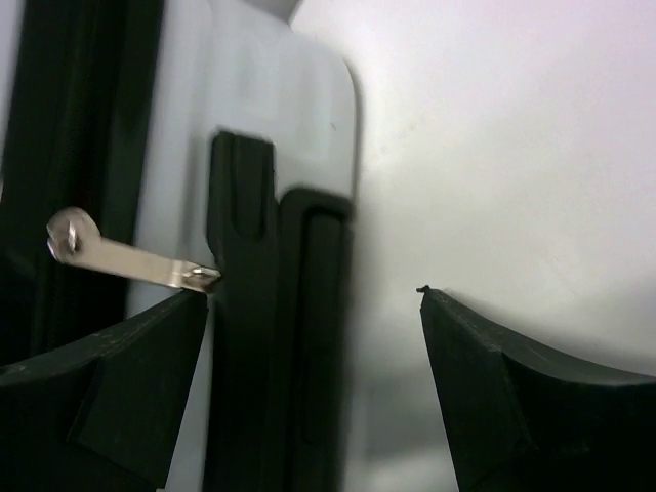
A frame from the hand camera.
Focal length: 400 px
Question: Guess how far the black moulded strip seen at (308, 338) is from the lens.
A) 11.6 cm B) 36.2 cm C) 24.8 cm D) 17.0 cm
Answer: D

Question: camera to the surface at (341, 458) distance pls
A) 35.2 cm B) 19.2 cm
Answer: B

Question: What distance is the surface at (579, 176) from the camera at?
A) 20.3 cm B) 11.7 cm
Answer: B

Question: camera to the luggage seen at (185, 154) distance pls
A) 14.4 cm B) 22.1 cm
Answer: A

Question: how far apart the black moulded strip seen at (308, 338) and the surface at (257, 286)
A) 11.3 cm B) 2.2 cm C) 6.6 cm D) 3.8 cm
Answer: D

